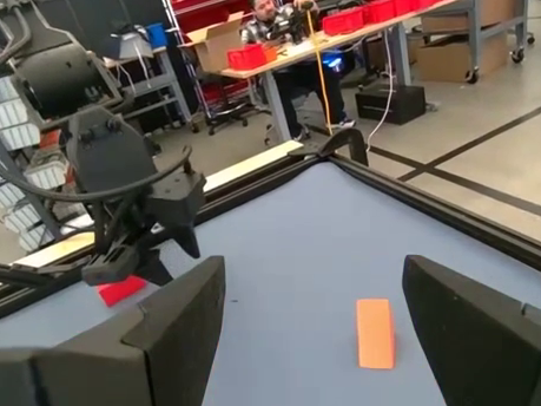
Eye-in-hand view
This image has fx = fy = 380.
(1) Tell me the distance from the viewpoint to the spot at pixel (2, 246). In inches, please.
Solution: 106.8 inches
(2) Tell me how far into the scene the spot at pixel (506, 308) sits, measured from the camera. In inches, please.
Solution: 2.8 inches
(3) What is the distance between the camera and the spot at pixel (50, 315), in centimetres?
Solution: 51.9 centimetres
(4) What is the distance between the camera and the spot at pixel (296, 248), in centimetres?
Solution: 49.6 centimetres
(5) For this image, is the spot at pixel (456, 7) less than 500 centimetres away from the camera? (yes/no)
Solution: yes
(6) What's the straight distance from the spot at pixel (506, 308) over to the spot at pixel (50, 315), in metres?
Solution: 0.581 metres
